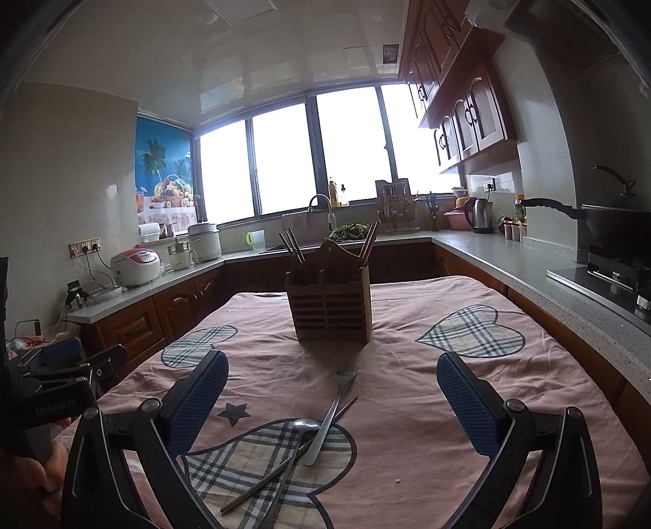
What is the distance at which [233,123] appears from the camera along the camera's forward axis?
2.102m

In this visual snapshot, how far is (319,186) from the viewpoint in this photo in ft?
7.125

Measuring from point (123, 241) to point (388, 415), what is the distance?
187.9 centimetres

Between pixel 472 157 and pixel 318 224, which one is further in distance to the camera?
pixel 318 224

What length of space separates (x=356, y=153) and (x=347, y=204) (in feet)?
1.695

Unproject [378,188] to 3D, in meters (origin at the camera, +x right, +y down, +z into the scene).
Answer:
(0.370, -0.707, 1.841)

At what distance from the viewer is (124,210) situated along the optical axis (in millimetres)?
1295

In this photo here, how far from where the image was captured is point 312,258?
0.499m

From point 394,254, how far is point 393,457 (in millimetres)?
1364

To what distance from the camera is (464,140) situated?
3.864 ft

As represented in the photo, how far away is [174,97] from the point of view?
1377 mm

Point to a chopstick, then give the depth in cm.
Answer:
(261,481), 17.6 cm

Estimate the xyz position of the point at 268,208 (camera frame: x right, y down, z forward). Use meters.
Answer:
(-0.608, -0.683, 2.330)

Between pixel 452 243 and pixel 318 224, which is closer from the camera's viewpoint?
pixel 452 243

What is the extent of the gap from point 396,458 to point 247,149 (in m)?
2.636

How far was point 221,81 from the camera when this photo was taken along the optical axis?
141.3 centimetres

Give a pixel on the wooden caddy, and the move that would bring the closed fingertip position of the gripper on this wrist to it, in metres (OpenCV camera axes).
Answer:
(328, 303), offset (-0.005, 0.008, 0.317)

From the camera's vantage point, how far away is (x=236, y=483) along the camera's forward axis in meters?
0.173
